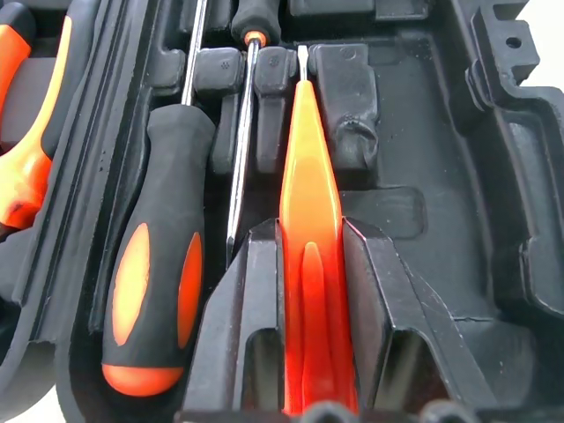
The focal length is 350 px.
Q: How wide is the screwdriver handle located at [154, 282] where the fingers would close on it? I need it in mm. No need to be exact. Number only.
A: 23
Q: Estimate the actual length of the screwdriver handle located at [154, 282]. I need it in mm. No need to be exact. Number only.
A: 89
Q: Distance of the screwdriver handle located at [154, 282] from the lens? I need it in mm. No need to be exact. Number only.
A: 94
